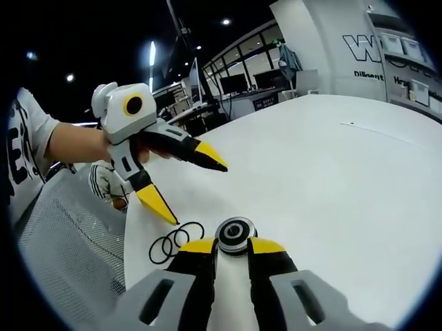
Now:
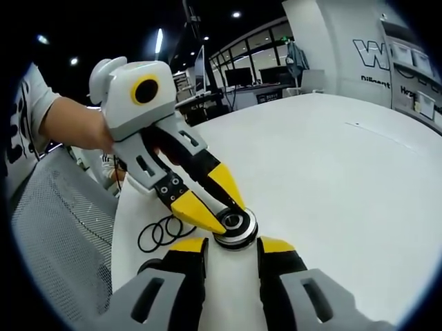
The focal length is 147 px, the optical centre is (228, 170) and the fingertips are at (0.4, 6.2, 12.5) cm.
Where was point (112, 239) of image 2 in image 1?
[124, 253]
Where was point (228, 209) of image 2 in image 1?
[229, 220]
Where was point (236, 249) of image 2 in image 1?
[238, 256]
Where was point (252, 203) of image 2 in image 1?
[250, 211]
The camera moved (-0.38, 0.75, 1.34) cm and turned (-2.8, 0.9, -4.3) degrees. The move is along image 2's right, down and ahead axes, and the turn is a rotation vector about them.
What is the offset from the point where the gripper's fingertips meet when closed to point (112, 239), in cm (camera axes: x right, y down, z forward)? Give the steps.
Same point in image 1: (124, 253)
Lens distortion: too large to triangulate
Depth ≈ 15.1 cm
Right of the camera ≈ -17.5 cm
Down from the camera ≈ 10.5 cm
From the fingertips = (right, down, depth) − fingertips = (-17.5, 10.5, 15.1) − (0.4, 6.2, 12.5) = (-17.9, 4.3, 2.6) cm
Between the fingers? no
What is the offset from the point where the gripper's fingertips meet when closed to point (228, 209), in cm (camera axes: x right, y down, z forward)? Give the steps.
Same point in image 1: (229, 220)
Lens distortion: small
With the camera's turn undone = (229, 220) rotated by (2.8, -0.9, 4.3) degrees = (223, 212)
Parallax in x = 223 − 228 = -5 px, too small to triangulate
Depth ≈ 13.7 cm
Right of the camera ≈ 0.0 cm
Down from the camera ≈ 3.8 cm
From the fingertips = (right, down, depth) − fingertips = (0.0, 3.8, 13.7) − (0.4, 6.2, 12.5) = (-0.4, -2.4, 1.2) cm
Between the fingers? no
